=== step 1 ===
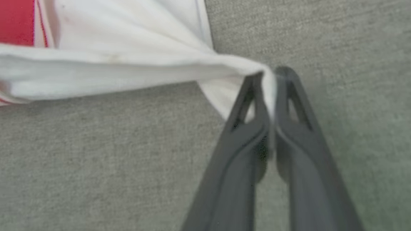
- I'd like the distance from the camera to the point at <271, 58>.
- 12.1 cm
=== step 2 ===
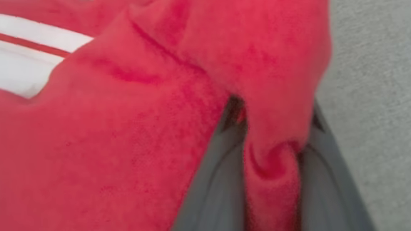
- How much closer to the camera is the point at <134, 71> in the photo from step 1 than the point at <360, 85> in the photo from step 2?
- 3.7 cm
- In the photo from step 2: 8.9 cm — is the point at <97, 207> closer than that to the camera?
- no
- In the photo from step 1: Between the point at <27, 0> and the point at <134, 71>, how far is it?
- 8.5 cm
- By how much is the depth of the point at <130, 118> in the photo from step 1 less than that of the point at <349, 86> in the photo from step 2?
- 3.0 cm
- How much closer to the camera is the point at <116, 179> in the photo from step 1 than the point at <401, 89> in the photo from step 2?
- 2.7 cm
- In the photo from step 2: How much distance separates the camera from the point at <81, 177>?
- 16.5 cm
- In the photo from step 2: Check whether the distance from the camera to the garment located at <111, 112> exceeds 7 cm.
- yes
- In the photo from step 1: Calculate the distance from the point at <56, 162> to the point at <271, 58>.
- 10.0 cm
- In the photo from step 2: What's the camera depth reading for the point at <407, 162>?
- 16.3 cm
